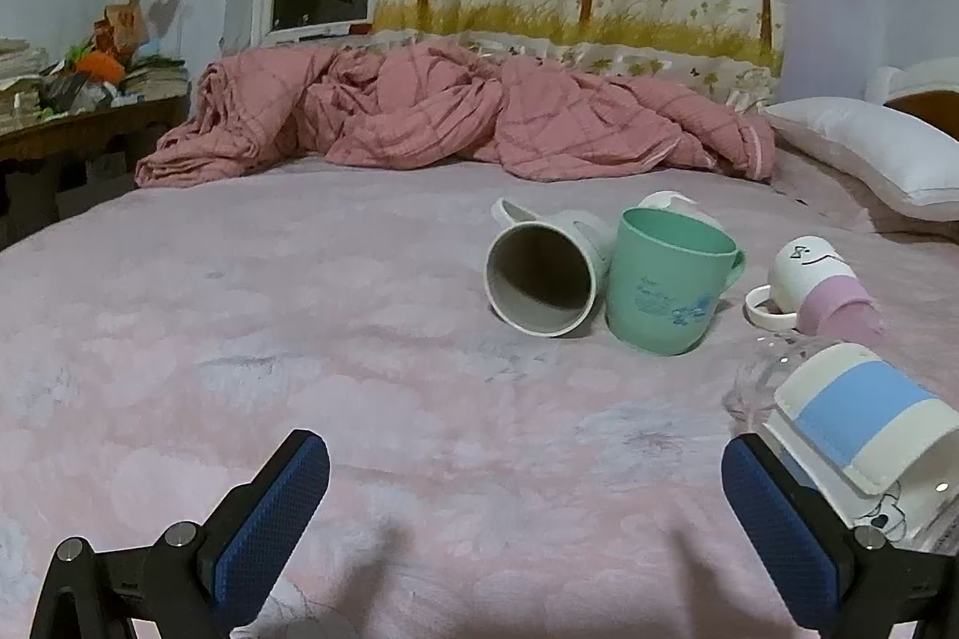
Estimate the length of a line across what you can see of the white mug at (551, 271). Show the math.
Physical span ≈ 8.6 cm
Edge pixels: (486, 261), (605, 281)
Span in the image = √((605 - 486)² + (281 - 261)²) = 121 px
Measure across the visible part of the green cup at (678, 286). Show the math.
Physical span ≈ 7.9 cm
Edge pixels: (611, 264), (717, 300)
Span in the image = √((717 - 611)² + (300 - 264)²) = 112 px
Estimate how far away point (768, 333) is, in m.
0.344
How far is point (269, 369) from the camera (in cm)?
24.8
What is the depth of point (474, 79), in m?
1.059
